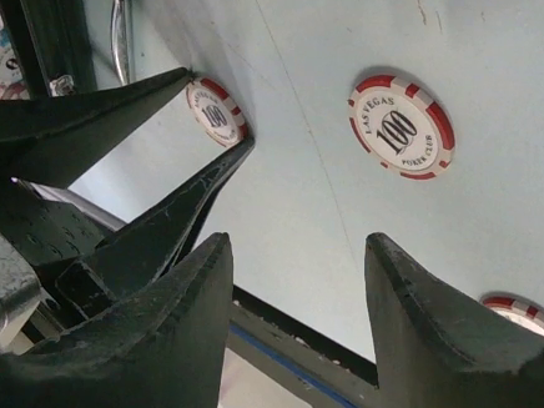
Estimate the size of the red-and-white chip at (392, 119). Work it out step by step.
Physical span ≈ 4.0 cm
Edge pixels: (355, 87), (448, 167)
Apparent span = sqrt((448 - 355)^2 + (167 - 87)^2) = 123 px
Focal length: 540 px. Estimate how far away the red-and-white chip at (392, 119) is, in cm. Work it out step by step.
Depth = focal length * physical span / apparent span = 540 * 4.0 / 123 = 17.6 cm
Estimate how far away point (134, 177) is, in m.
0.429
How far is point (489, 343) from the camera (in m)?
0.072
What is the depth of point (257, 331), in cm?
46.2
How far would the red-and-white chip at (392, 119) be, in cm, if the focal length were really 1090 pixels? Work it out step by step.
Depth = focal length * physical span / apparent span = 1090 * 4.0 / 123 = 35.4 cm
